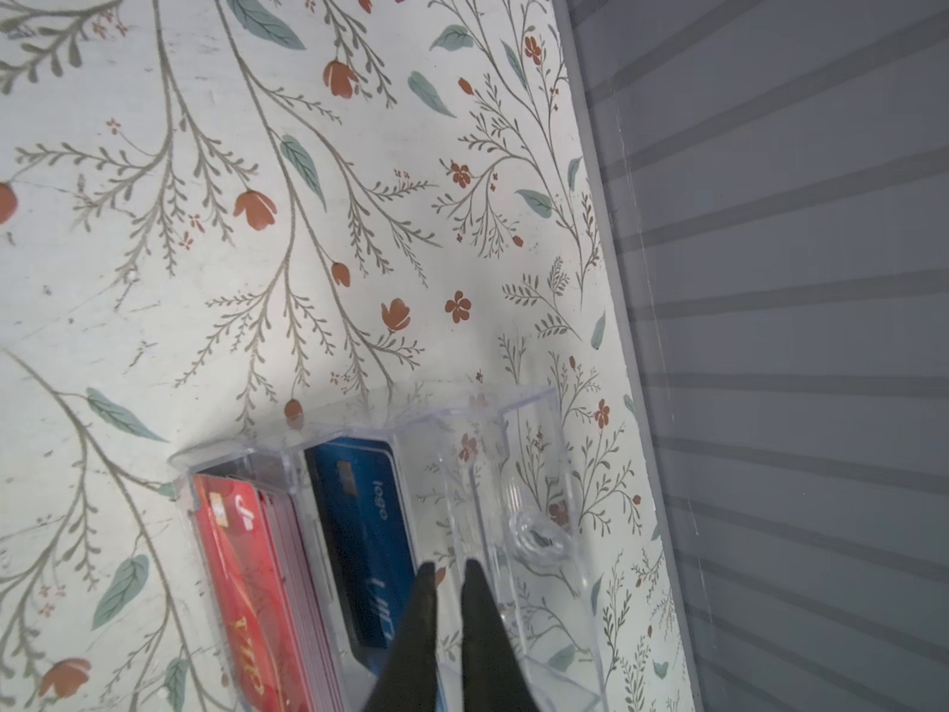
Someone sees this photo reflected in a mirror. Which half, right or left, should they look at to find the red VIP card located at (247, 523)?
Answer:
right
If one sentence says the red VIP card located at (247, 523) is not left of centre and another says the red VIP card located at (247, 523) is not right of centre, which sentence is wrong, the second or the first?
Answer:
the first
